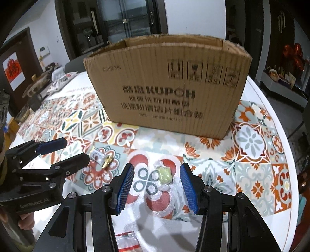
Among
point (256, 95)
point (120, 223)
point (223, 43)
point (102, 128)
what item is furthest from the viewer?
point (256, 95)

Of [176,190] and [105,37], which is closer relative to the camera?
[176,190]

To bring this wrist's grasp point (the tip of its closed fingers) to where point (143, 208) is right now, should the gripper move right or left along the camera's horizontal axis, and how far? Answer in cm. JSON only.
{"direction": "left", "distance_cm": 2.0}

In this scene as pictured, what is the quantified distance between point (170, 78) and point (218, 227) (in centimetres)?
14.5

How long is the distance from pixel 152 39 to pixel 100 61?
0.145 meters

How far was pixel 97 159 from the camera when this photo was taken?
0.615ft

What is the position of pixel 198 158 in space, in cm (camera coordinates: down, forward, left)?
(3.9, 17.9, -6.7)

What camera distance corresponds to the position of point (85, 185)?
0.166 meters

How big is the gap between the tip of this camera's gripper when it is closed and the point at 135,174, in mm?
62

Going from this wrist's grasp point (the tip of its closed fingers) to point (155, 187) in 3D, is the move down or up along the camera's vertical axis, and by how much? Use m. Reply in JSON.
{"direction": "down", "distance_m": 0.040}

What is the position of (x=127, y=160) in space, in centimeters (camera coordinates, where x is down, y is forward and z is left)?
(4.5, 19.1, 4.9)

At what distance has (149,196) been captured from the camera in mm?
151

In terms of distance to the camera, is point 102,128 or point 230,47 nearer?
point 230,47

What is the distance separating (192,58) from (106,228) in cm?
15.3

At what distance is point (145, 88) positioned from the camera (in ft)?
0.498

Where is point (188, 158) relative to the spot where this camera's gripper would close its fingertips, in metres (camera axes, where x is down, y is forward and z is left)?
(0.003, 0.052, -0.048)

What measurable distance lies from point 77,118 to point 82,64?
27.33 inches

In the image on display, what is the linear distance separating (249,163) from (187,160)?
11.4 cm

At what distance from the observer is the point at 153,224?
0.125 metres

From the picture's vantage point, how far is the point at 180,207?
136mm

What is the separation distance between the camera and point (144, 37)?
201 millimetres

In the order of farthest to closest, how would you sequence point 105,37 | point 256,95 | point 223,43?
point 105,37 > point 256,95 > point 223,43

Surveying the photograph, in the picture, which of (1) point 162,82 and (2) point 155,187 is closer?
(1) point 162,82

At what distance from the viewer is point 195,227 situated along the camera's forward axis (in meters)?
0.115

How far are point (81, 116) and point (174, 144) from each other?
0.880ft

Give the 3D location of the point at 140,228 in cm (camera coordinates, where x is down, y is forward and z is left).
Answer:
(12.7, 12.3, 2.2)
